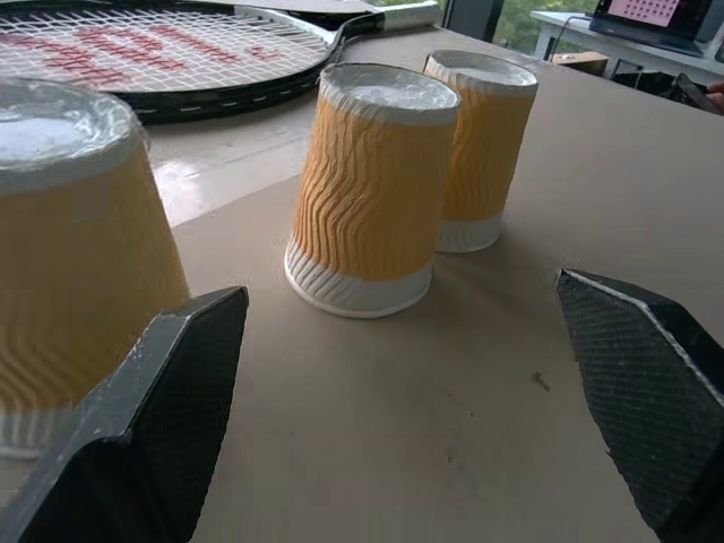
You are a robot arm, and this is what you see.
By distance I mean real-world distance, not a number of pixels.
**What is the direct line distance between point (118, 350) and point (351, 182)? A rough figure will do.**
approx. 9 cm

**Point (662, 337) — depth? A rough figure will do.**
approx. 7 cm

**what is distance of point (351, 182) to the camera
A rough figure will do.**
approx. 17 cm

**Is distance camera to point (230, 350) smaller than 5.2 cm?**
no

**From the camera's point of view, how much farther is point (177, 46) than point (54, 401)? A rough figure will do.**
approx. 27 cm

